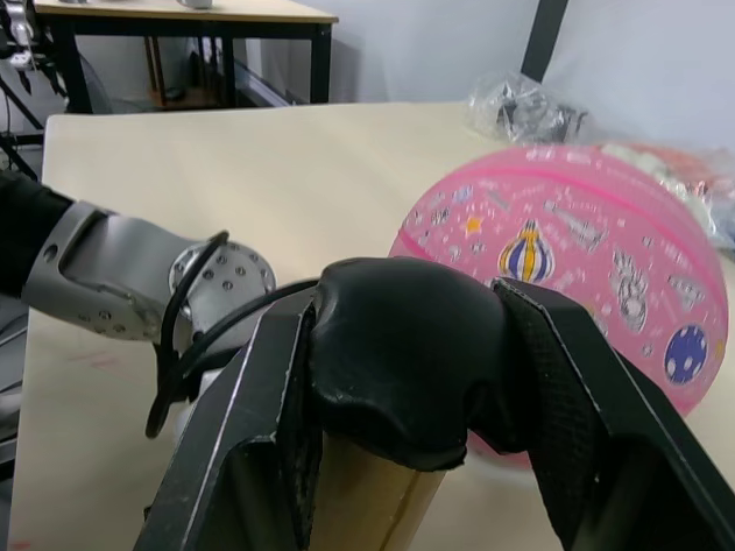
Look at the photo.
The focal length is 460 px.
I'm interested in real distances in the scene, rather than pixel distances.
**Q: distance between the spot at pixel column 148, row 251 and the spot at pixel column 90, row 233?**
About 3.0 cm.

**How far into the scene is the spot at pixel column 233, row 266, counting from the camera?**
About 25.4 cm.

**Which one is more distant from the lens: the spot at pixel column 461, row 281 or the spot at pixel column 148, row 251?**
The spot at pixel column 148, row 251.

